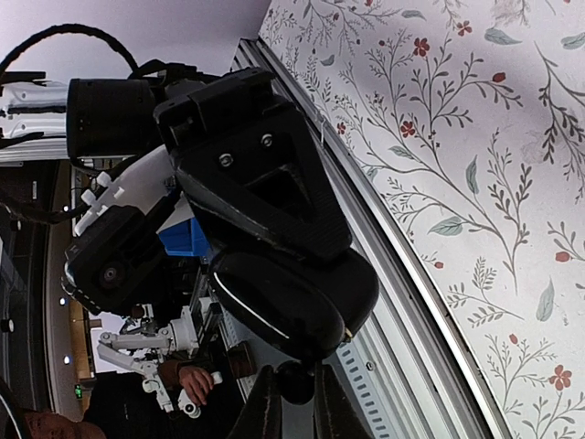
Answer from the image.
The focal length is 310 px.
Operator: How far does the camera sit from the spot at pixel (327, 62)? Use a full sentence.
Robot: The camera sees the spot at pixel (327, 62) at a depth of 34.3 centimetres.
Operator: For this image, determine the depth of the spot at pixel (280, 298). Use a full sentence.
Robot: The distance between the lens and the spot at pixel (280, 298) is 9.0 centimetres.
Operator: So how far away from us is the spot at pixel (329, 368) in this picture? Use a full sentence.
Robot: The camera sees the spot at pixel (329, 368) at a depth of 8.4 centimetres.
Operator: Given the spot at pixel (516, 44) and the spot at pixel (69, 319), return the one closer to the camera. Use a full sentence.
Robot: Comparing the spot at pixel (516, 44) with the spot at pixel (69, 319), the nearer to the camera is the spot at pixel (516, 44).
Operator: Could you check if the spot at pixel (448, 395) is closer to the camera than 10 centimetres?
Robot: nope
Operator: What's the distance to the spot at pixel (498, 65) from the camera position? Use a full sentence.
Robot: The distance from the camera to the spot at pixel (498, 65) is 17.6 centimetres.
